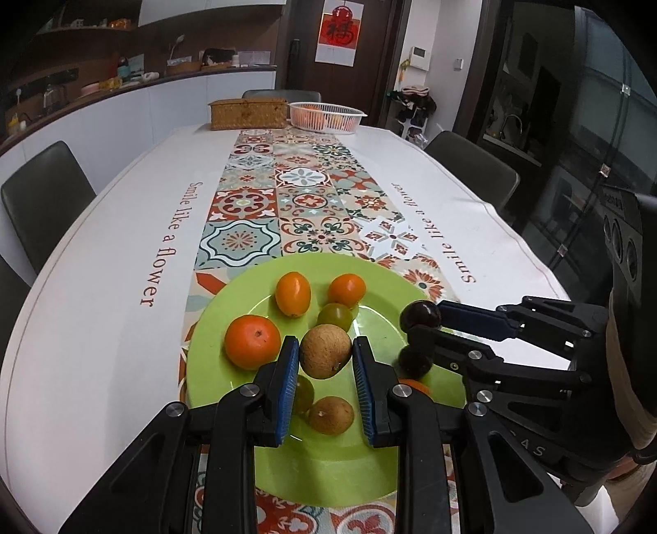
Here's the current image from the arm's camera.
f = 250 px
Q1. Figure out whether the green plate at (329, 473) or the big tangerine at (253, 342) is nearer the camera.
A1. The green plate

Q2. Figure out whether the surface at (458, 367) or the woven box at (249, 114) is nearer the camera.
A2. The surface at (458, 367)

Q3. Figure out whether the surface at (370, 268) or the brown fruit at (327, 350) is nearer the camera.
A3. The brown fruit at (327, 350)

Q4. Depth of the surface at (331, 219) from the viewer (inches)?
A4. 13.4 in

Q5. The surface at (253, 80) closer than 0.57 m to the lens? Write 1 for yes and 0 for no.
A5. 0

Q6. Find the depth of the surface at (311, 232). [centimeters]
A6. 31.5 cm

